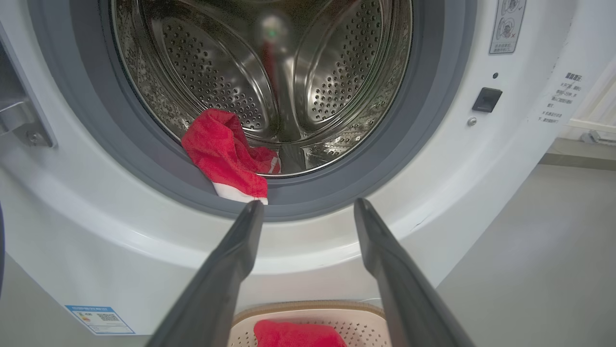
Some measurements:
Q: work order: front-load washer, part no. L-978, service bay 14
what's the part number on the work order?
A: L-978
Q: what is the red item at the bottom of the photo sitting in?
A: a light-colored basket with holes
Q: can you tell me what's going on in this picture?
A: a gripper is in front of an open white front-loading washing machine with a red and white cloth at the drum's opening, and a basket with something red in it sits below.
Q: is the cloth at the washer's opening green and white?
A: no, it's red and white
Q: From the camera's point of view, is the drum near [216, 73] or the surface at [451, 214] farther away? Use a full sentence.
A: Comparing the surface at [451, 214] with the drum near [216, 73], the object at greater depth is the drum near [216, 73].
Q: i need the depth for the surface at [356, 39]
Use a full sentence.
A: The surface at [356, 39] is at a depth of 49.7 cm.
